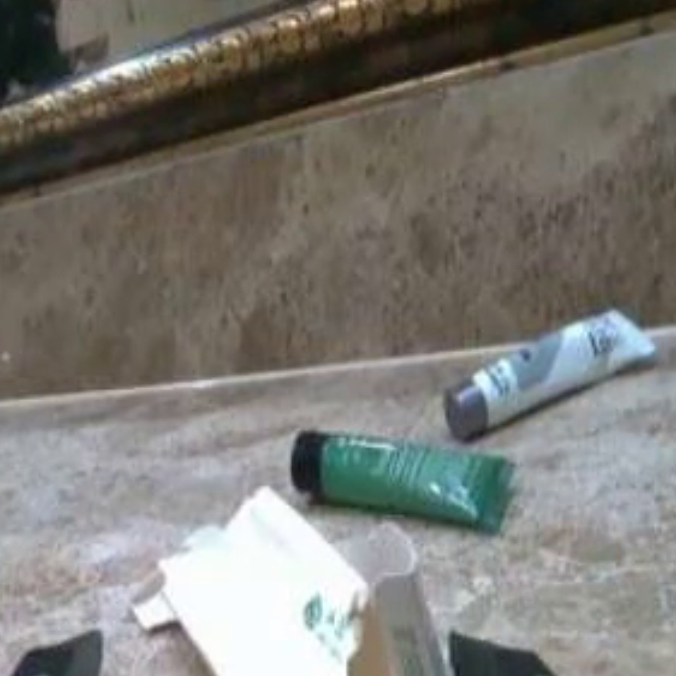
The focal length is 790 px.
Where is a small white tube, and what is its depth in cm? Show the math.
Pixel: (580, 354)
Edges: (446, 416), (639, 328)
Span in the image = sqrt((639 - 446)**2 + (416 - 328)**2) = 212 px
True span ~ 11.0 cm
Distance from the camera = focal length * true span / span in the image = 790 * 11.0 / 212 = 41.0 cm
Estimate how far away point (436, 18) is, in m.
0.448
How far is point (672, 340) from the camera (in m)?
0.425
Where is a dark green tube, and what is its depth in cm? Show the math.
Pixel: (383, 475)
Edges: (291, 457), (509, 497)
Span in the image = sqrt((509 - 291)**2 + (497 - 457)**2) = 222 px
True span ~ 10.1 cm
Distance from the camera = focal length * true span / span in the image = 790 * 10.1 / 222 = 35.9 cm
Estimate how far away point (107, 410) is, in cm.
58.8
